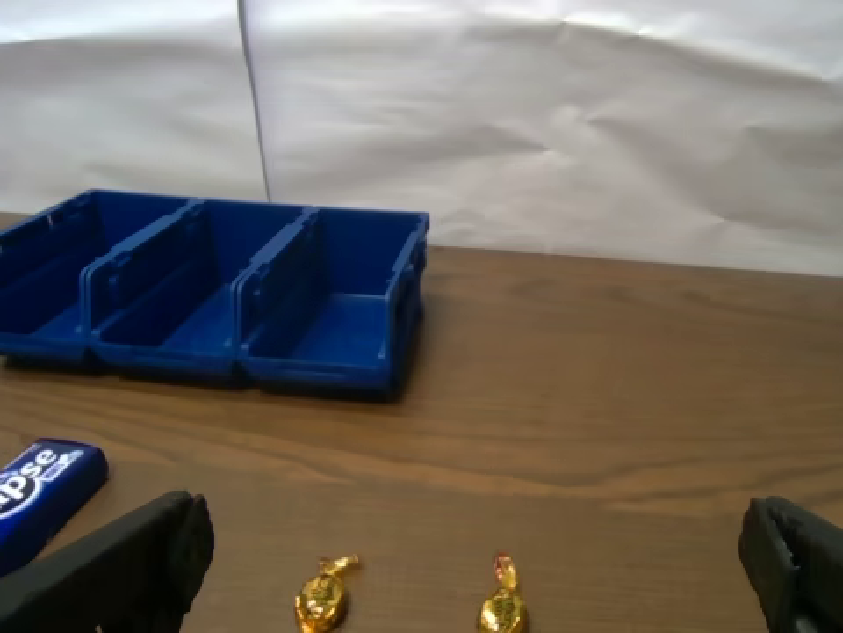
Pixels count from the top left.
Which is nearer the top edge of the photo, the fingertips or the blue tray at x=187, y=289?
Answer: The blue tray at x=187, y=289
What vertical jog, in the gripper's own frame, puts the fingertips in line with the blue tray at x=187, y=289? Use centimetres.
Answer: Down 12.0 centimetres
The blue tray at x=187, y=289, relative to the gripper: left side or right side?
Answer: Left
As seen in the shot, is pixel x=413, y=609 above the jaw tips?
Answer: No
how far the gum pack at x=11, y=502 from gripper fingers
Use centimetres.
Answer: About 28.5 centimetres
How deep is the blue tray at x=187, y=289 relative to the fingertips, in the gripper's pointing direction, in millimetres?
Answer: About 338 millimetres
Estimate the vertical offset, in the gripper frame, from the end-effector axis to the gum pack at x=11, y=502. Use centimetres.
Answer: Down 12.9 centimetres
